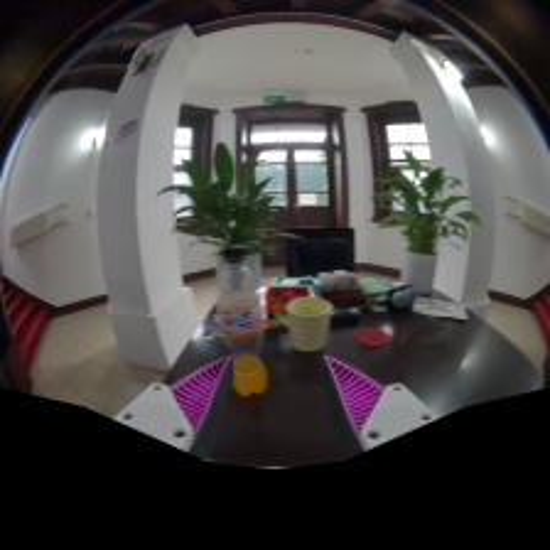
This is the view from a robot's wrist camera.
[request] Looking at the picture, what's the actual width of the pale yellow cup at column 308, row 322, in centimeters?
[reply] 8.1 centimeters
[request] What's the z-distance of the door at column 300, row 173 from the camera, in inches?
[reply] 130.1 inches
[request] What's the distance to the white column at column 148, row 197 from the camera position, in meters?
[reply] 1.045 meters
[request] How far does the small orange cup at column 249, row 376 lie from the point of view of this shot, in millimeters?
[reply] 326 millimeters
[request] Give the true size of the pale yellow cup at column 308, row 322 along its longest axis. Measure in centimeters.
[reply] 11.4 centimeters
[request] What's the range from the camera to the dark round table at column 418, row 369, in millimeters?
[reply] 352 millimeters
